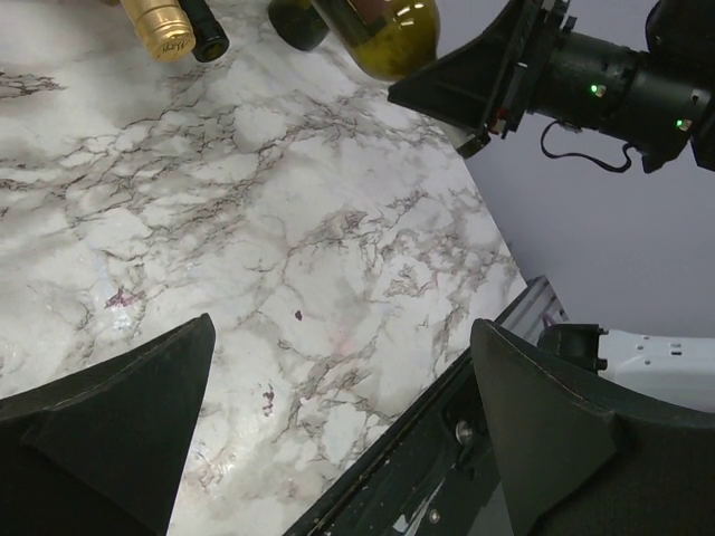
**Question:** What is the Euclidean distance between pixel (259, 341) and pixel (85, 377)? Measure in centimeters. Digits only.
**Answer:** 27.9

**Question:** How far away from the viewer does pixel (259, 341) sit? Measure in centimeters. Digits only.
**Answer:** 36.8

**Question:** Need the closer of pixel (437, 198) and pixel (227, 147) to the camera.
**Answer:** pixel (227, 147)

